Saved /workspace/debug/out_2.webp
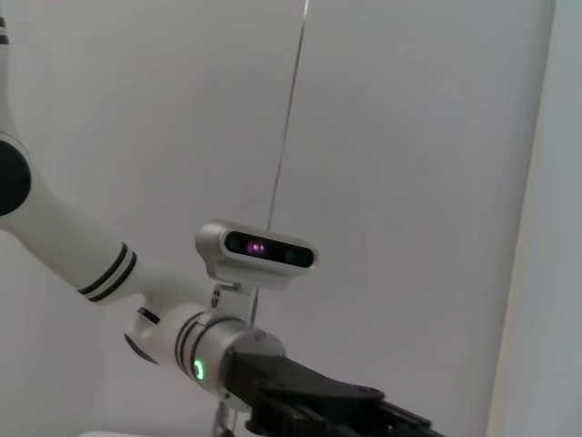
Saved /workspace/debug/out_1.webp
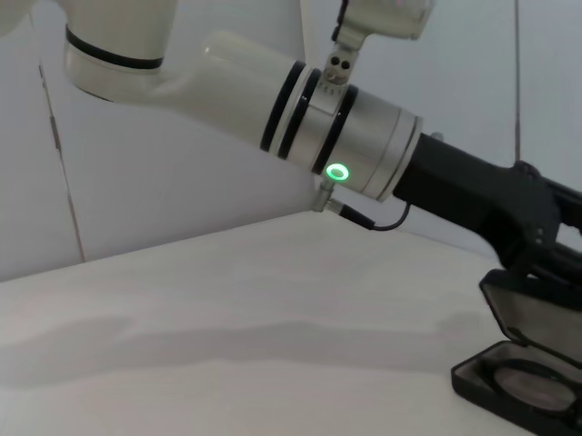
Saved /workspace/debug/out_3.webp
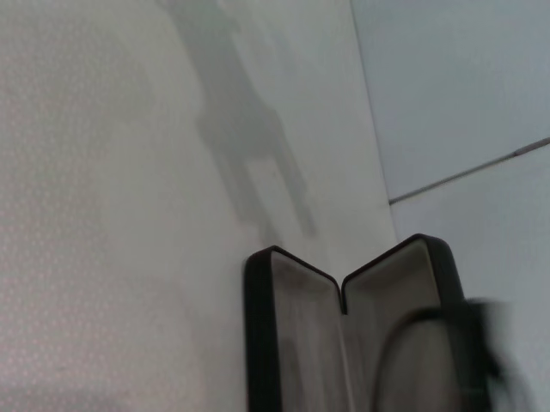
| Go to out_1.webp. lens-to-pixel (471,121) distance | 62.8 centimetres |
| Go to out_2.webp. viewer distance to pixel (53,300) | 71.4 centimetres |
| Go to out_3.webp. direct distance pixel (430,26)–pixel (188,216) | 38.4 centimetres |
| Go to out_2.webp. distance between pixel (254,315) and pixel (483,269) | 34.4 centimetres |
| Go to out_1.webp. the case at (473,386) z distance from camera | 39.2 centimetres |
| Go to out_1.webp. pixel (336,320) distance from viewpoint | 53.0 centimetres |
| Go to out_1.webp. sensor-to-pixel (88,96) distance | 71.7 centimetres |
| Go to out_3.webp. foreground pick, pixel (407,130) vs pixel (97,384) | pixel (97,384) |
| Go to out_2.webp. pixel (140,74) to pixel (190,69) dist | 6.5 centimetres |
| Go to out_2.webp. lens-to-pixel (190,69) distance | 73.9 centimetres |
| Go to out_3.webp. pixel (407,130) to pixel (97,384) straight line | 40.0 centimetres |
